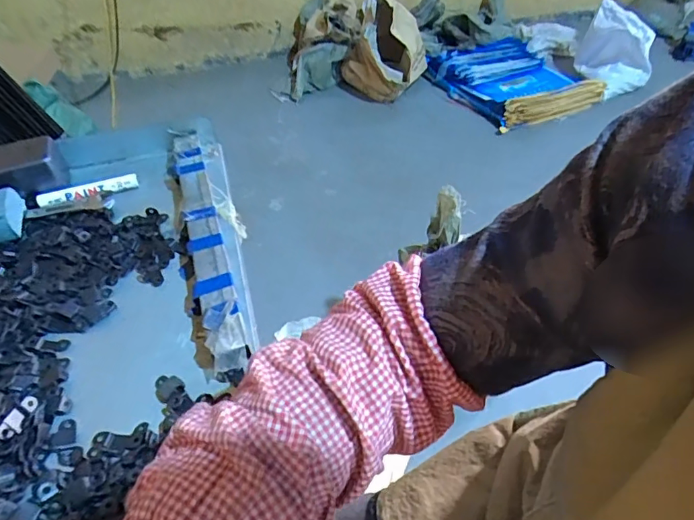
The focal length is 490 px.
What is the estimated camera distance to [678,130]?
0.194 metres

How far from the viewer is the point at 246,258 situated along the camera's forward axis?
1.851 meters

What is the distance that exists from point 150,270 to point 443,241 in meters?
0.658

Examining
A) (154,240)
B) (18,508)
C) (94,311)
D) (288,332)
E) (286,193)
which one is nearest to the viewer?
(18,508)

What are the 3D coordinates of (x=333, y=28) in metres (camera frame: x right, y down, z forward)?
(-0.057, -1.013, 2.128)

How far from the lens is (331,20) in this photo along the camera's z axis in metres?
2.107

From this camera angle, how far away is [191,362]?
40.1 cm

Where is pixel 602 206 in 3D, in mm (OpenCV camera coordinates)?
(125, -26, 230)

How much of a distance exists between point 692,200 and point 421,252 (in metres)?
0.848

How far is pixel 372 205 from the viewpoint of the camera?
1951mm

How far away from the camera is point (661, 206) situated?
19.7 centimetres

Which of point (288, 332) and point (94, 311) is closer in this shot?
point (94, 311)

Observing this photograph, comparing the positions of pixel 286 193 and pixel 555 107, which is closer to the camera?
pixel 286 193

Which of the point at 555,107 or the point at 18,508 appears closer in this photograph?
the point at 18,508

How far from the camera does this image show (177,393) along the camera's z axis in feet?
1.231

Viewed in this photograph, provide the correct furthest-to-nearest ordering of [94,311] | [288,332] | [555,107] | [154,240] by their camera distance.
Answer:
[555,107], [288,332], [154,240], [94,311]

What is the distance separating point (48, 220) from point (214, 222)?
7.27 inches

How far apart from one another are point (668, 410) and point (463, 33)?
2464 millimetres

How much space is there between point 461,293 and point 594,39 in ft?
7.195

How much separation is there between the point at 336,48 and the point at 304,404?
2.164m

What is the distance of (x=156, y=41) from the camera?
2.345m

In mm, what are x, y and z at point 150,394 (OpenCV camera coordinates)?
(-147, 101, 381)

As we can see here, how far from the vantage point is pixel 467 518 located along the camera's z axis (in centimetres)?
46.4
